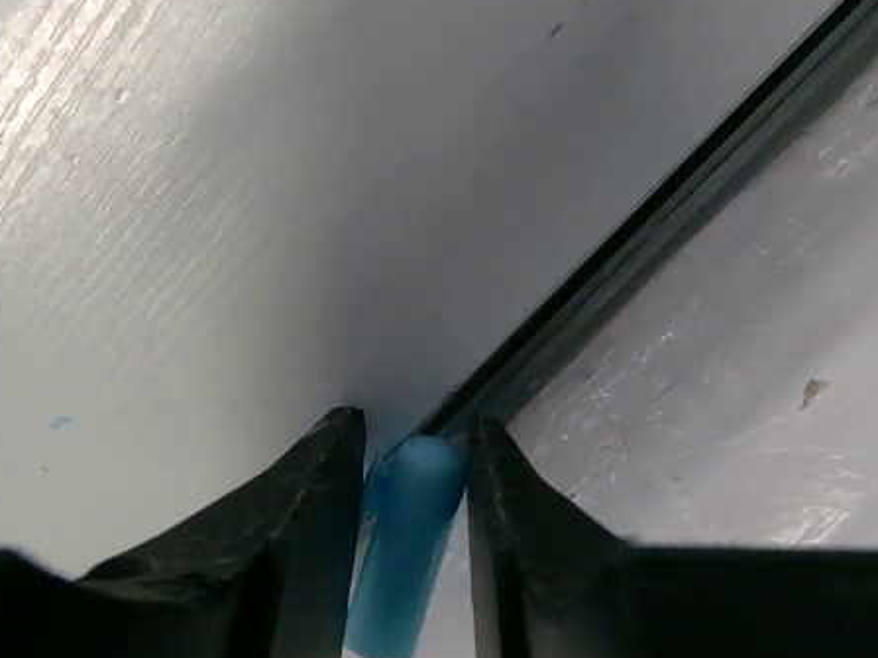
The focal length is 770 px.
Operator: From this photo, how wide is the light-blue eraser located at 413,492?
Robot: 0.014 metres
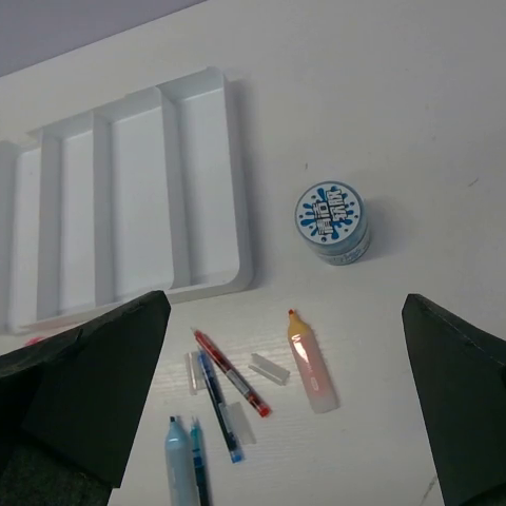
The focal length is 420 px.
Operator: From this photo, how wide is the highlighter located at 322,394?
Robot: 0.026 metres
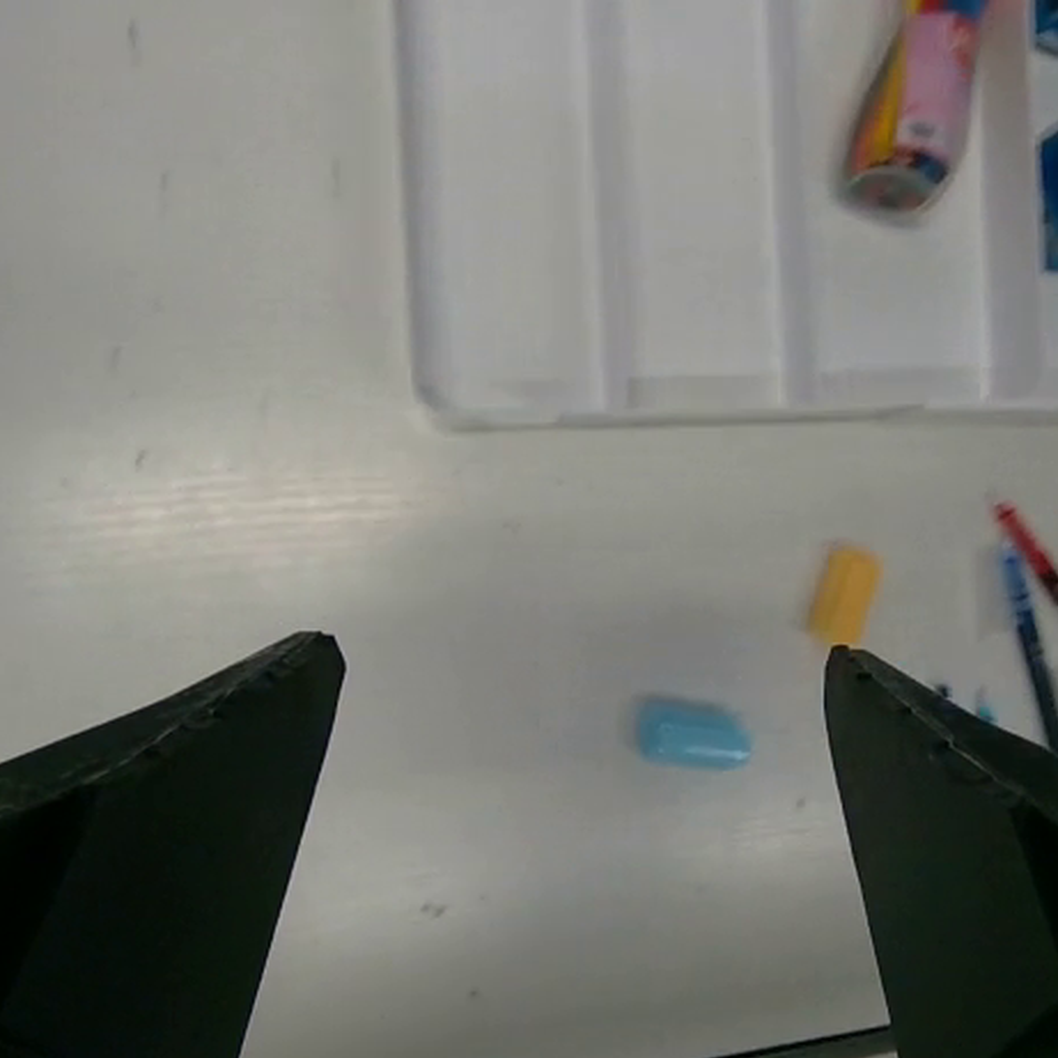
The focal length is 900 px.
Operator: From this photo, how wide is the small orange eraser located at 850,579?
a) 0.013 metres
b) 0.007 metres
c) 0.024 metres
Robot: c) 0.024 metres
